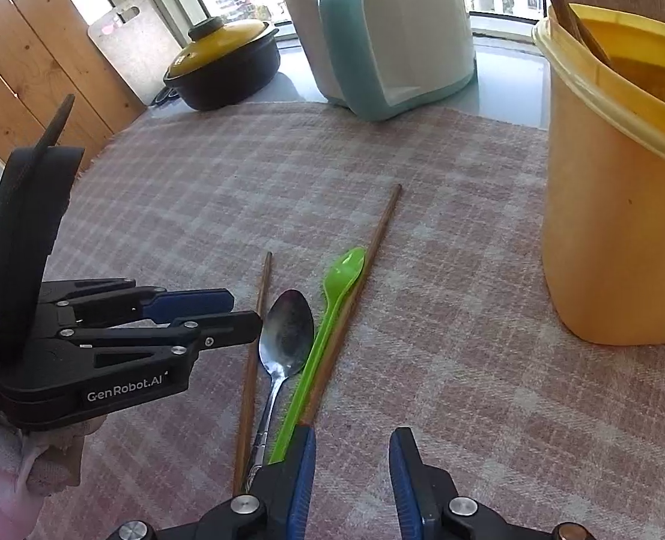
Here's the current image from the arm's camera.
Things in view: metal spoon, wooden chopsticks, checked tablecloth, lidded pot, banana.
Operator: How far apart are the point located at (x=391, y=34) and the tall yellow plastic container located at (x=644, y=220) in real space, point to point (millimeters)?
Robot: 249 millimetres
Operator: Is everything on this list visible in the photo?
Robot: No
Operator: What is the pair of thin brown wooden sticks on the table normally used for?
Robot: They look like chopsticks, which are used for picking up and eating food.
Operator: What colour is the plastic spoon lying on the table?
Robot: Bright green
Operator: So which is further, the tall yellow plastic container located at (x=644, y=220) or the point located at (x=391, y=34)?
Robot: the point located at (x=391, y=34)
